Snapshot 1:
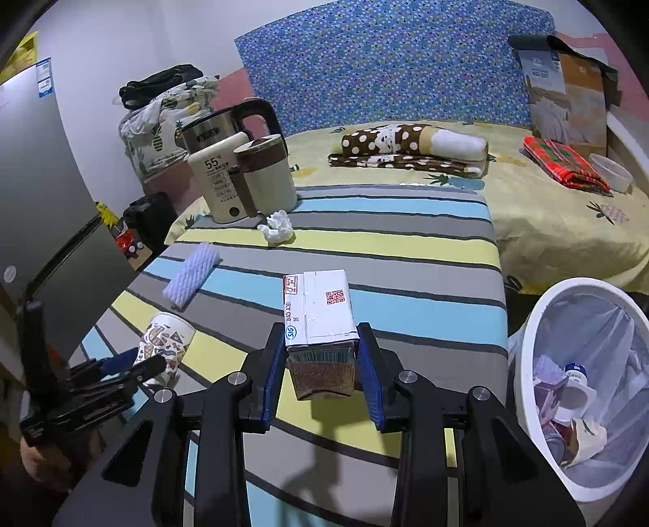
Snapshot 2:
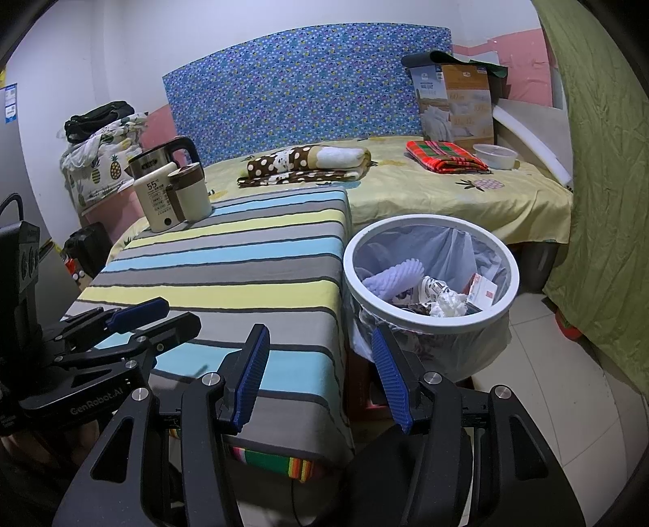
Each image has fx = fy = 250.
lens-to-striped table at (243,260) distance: 378 mm
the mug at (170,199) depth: 484 mm
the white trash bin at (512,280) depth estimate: 234 mm
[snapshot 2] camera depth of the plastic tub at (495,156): 802 mm
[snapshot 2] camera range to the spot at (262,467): 147 mm
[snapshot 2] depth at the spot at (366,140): 1382 mm
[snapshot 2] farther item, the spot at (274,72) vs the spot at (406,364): the spot at (274,72)
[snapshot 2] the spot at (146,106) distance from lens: 1145 mm
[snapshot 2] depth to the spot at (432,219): 382 mm
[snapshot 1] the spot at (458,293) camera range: 217 mm
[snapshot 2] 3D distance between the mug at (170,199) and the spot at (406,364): 574 mm
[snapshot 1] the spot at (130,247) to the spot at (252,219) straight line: 977 mm
